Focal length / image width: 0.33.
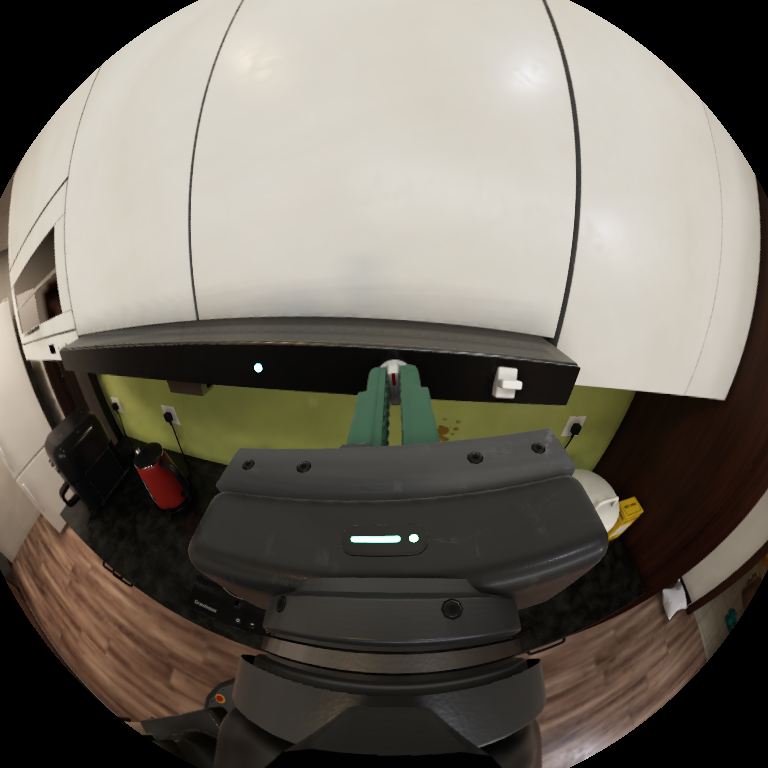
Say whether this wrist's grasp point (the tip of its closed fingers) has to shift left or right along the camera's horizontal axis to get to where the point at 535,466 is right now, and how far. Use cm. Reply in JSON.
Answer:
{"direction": "right", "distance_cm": 3.6}

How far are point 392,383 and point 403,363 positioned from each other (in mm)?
19

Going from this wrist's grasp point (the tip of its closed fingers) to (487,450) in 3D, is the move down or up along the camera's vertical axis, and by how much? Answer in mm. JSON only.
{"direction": "down", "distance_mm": 22}

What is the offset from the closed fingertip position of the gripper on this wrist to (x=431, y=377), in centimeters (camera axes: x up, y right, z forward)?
(0.2, 2.6, 1.0)

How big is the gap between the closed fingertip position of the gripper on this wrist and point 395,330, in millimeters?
50

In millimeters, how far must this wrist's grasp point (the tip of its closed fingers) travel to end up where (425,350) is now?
28

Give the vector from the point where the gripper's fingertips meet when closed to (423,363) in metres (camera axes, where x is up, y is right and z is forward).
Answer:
(0.011, 0.019, 0.005)

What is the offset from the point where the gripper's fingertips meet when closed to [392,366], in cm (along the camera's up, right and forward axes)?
(0.8, -0.2, -0.6)

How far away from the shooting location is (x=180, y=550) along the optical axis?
1.594 feet

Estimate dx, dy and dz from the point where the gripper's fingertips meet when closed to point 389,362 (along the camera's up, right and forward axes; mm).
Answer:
(11, -3, 0)

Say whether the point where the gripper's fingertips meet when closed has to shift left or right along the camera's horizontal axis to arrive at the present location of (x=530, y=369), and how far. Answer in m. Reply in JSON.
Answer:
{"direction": "right", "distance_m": 0.101}

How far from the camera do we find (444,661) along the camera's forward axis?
22mm

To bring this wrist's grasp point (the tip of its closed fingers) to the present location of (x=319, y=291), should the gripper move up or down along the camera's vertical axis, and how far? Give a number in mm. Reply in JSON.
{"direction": "up", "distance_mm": 73}

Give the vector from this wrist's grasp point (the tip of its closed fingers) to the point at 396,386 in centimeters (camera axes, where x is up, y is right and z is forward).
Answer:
(-0.4, 0.1, -0.9)

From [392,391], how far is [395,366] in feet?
0.050

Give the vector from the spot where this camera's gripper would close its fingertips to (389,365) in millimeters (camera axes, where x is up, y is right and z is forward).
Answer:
(9, -3, -4)

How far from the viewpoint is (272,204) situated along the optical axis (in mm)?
159

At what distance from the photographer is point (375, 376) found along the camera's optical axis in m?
0.147

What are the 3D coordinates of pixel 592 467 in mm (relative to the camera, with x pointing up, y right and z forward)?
(-353, 881, 794)
